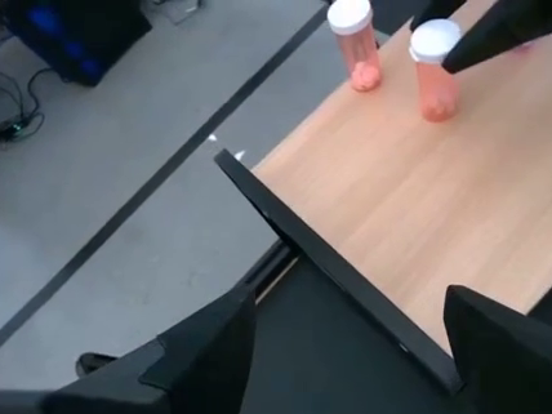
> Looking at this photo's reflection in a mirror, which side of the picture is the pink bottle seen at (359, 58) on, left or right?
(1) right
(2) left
(2)
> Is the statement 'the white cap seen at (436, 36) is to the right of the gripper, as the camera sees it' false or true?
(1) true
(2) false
(1)
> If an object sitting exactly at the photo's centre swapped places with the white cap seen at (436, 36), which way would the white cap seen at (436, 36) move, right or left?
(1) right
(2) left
(2)
